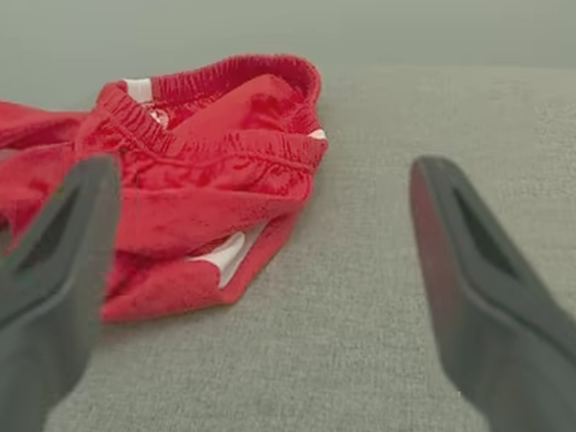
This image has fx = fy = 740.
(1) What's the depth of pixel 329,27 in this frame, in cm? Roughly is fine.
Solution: It's about 82 centimetres away.
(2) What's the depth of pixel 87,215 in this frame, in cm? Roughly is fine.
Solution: It's about 9 centimetres away.
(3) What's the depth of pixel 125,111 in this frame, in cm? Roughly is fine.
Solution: It's about 35 centimetres away.
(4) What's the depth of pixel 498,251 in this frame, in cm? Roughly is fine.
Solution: It's about 10 centimetres away.
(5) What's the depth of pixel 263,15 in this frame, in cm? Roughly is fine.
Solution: It's about 82 centimetres away.
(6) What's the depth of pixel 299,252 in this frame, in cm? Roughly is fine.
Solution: It's about 34 centimetres away.
